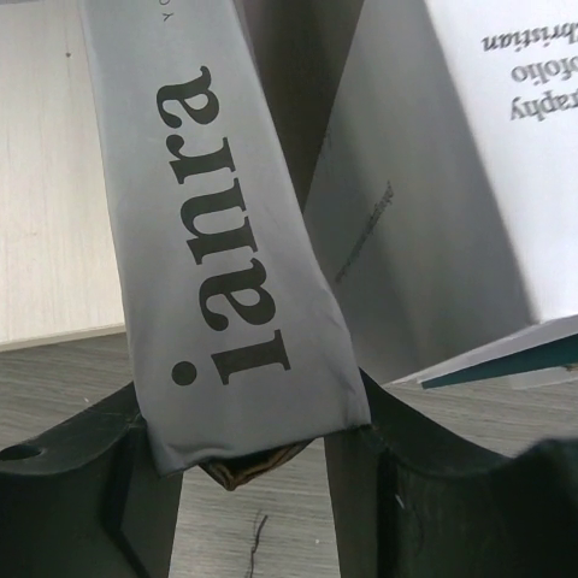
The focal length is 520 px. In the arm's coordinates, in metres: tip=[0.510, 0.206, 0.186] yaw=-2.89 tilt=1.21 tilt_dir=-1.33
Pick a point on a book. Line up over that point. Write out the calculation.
Book: pixel (536, 219)
Spot straight below the gripper: (255, 358)
Offset right in the picture ≈ 0.043 m
Offset up in the picture ≈ 0.007 m
Picture right, in the arm's axes = (cos(yaw), sin(yaw)) = (cos(-2.89), sin(-2.89)) = (-0.969, -0.249)
Picture up, in the arm's axes = (-sin(yaw), cos(yaw)) = (0.249, -0.969)
Move = offset right × picture right + offset up × picture up = 0.043 × (-0.969, -0.249) + 0.007 × (0.249, -0.969) = (-0.040, -0.017) m
Target = tip + move = (0.510, 0.206) + (-0.040, -0.017) = (0.470, 0.189) m
Length of the move = √((-0.040)² + (-0.017)²) = 0.043 m
Lined up before moving (within 0.02 m)? 0.043 ≥ 0.02, so no
